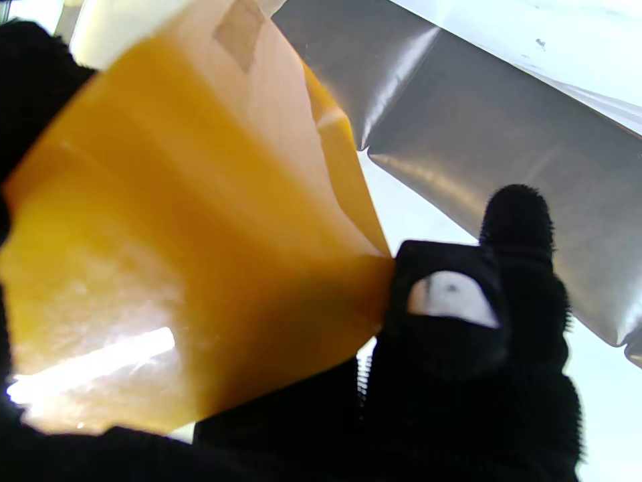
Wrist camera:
How far off is the spot at 400,69 from whoever took this picture? (Unit: centimeters)
Answer: 48.9 cm
nearer the camera? the spot at 421,371 or the spot at 586,223
Answer: the spot at 421,371
Please tell me the depth of the spot at 493,71 as seen from the camera. (Unit: centimeters)
Answer: 44.2 cm
Range to the spot at 586,43? (Unit: centimeters)
Answer: 26.7 cm
